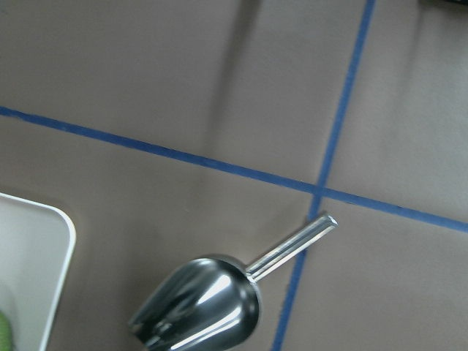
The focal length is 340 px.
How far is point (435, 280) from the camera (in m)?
0.367
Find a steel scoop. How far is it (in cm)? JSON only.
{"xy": [205, 308], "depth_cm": 33.5}
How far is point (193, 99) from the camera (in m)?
0.371
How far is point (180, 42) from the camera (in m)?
0.372
